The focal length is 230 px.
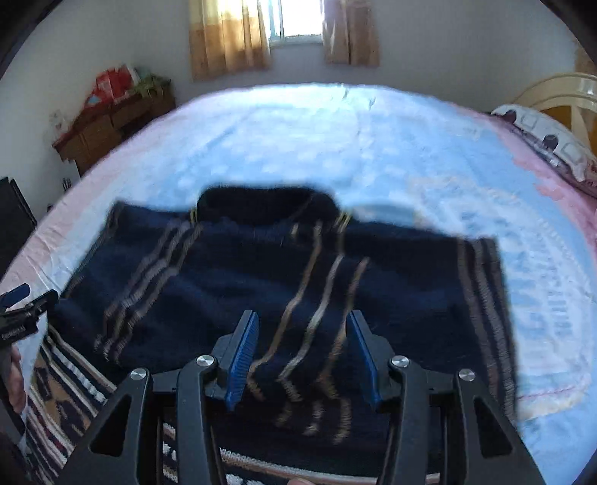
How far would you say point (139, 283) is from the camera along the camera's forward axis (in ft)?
0.568

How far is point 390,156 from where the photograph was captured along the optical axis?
33.4 centimetres

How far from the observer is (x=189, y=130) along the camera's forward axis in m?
0.553

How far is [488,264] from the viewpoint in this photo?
154mm

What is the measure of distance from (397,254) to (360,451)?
14.2cm

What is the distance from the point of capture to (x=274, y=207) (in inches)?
8.26

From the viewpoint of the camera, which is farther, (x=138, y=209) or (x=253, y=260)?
(x=138, y=209)

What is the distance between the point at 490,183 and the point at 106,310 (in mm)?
538

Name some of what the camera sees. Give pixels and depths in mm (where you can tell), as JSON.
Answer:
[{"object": "navy knitted sweater", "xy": [282, 275], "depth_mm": 176}, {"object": "curtained window", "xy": [294, 27]}, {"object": "pillow", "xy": [545, 138]}]

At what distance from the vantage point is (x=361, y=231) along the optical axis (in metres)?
0.184

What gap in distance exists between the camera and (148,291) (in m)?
0.168

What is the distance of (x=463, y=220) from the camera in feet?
0.737

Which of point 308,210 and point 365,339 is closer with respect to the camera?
point 365,339

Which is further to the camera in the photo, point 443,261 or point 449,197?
point 449,197

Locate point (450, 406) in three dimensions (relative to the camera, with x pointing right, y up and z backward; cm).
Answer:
(4.6, -4.9, -4.7)

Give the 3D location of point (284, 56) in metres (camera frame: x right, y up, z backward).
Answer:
(-0.117, 1.493, -1.434)

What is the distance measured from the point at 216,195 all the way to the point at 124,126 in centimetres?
209.3

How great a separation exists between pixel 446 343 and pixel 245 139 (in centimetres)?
45.7
